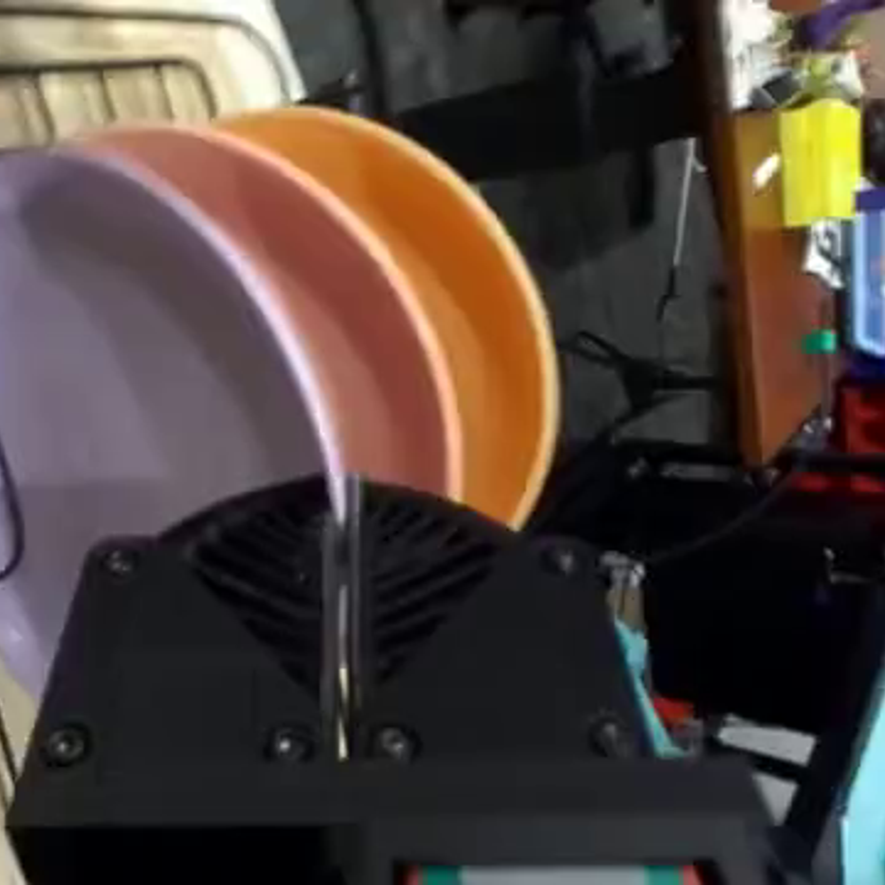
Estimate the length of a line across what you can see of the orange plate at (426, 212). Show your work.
Physical size ≈ 12.8 cm
Opposite edges: (316, 109), (549, 462)
Size in pixels = √((549 - 316)² + (462 - 109)²) = 423 px
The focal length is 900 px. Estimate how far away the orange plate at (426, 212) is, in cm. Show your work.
Distance = focal length · physical size / size in pixels = 900 · 12.8 / 423 = 27.2 cm
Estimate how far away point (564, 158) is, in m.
1.440
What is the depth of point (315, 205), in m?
0.228
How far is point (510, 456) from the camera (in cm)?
27.8
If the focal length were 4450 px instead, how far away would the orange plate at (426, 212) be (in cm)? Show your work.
Distance = focal length · physical size / size in pixels = 4450 · 12.8 / 423 = 134.7 cm
